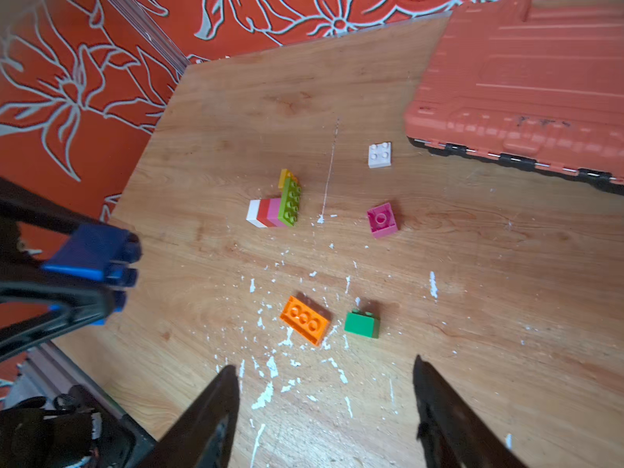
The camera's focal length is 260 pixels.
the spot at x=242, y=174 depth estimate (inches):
20
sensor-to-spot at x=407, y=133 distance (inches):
13
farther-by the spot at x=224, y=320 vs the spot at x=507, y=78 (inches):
5
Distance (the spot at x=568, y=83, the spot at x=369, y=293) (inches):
12
